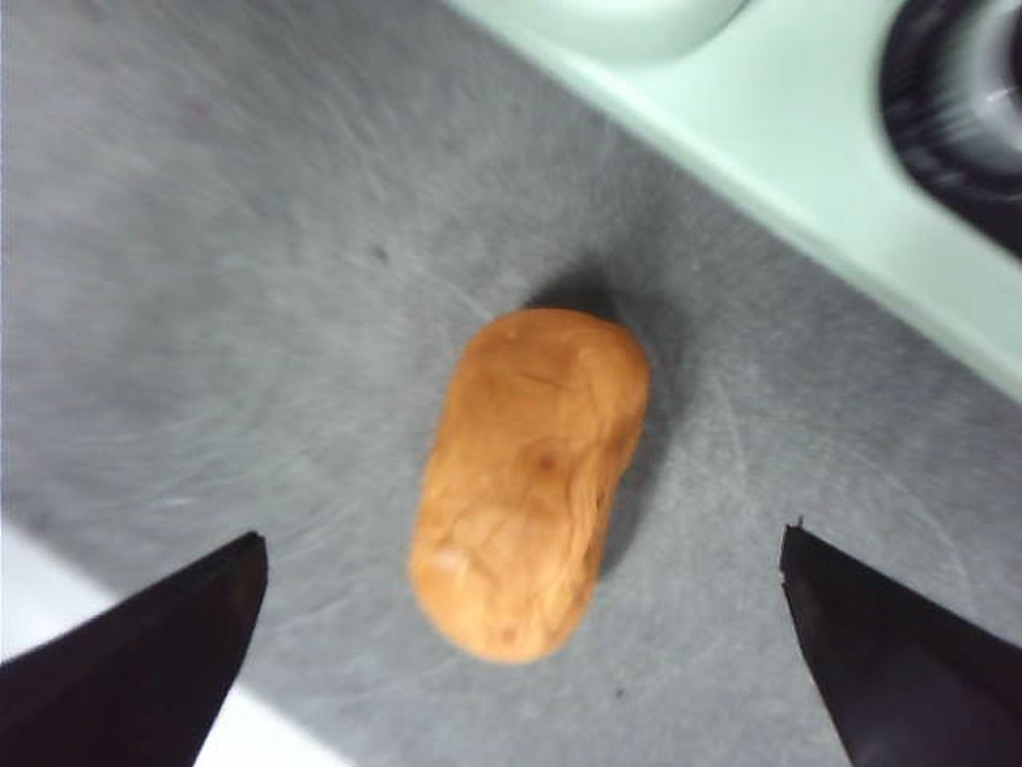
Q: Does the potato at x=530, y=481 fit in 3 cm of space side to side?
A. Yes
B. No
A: B
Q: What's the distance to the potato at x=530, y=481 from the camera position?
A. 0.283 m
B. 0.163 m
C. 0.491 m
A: B
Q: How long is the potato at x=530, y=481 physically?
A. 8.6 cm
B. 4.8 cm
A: A
